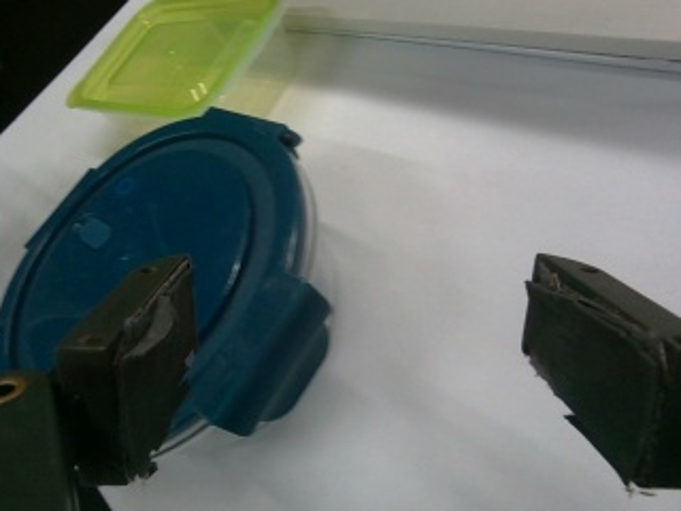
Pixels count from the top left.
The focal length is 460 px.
How far is point (124, 139) from me, looking through this camera? [cm] 35.6 centimetres
Say how much deeper point (90, 137) sits than point (309, 397). [cm] 18.1 centimetres
Let me know the depth of point (490, 437). [cm] 16.4 centimetres
Where along the depth axis is point (224, 116), counting from the camera? [cm] 20.0 centimetres
Does the camera see point (381, 35) from a shorter distance than point (486, 103)? nope
distance point (124, 139) and point (90, 137)
[cm] 4.5 centimetres
